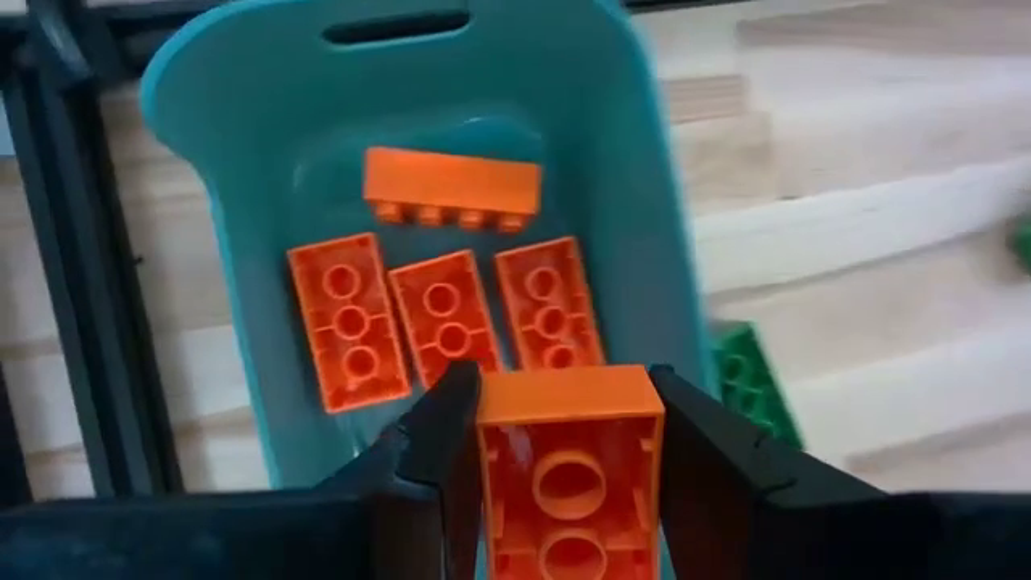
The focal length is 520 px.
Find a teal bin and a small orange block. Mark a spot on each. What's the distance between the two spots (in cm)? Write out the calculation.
Teal bin: pixel (292, 81), depth: about 17.4 cm
Small orange block: pixel (542, 279), depth: about 21.3 cm
Offset in the image plane: about 10.8 cm
Depth offset = 21.3 - 17.4 = 3.9 cm
Distance = sqrt(offset in the image plane^2 + depth offset^2) = sqrt(10.8^2 + 3.9^2) = 11.5 cm
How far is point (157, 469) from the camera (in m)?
0.20
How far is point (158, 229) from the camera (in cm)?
21.0
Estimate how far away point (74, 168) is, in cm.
18.9
